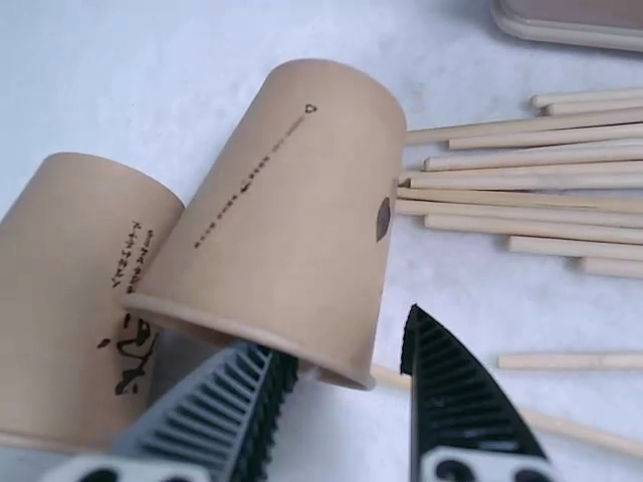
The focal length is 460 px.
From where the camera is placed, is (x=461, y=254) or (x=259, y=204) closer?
(x=259, y=204)

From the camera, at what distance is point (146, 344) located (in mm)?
133

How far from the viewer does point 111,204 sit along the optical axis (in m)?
0.129

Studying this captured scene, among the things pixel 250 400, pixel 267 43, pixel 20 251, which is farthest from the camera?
pixel 267 43

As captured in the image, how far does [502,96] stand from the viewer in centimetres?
16.5

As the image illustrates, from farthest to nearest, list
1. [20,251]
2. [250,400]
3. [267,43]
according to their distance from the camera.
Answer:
[267,43], [20,251], [250,400]

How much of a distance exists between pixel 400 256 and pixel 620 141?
3.17 inches

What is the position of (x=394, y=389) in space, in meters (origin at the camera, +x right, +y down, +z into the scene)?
(0.027, 0.049, 0.147)

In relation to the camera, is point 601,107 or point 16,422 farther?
point 601,107

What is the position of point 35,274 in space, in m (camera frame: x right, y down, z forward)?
(-0.070, 0.010, 0.117)

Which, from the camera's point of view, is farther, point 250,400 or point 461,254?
point 461,254

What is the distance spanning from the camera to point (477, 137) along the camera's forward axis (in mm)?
157

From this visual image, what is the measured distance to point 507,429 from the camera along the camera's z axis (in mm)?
82

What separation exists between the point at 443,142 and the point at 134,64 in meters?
0.131

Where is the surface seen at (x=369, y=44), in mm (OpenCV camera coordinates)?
(23, -74, 179)

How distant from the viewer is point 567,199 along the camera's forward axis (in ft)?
0.485

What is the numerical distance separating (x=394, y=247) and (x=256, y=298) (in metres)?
0.073

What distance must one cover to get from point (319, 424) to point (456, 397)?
0.070 meters

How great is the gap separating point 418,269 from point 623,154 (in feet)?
0.246

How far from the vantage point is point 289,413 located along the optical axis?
150 mm

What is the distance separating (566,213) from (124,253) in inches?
5.31

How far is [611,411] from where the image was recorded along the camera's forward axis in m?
0.137

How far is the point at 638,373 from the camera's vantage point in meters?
0.139
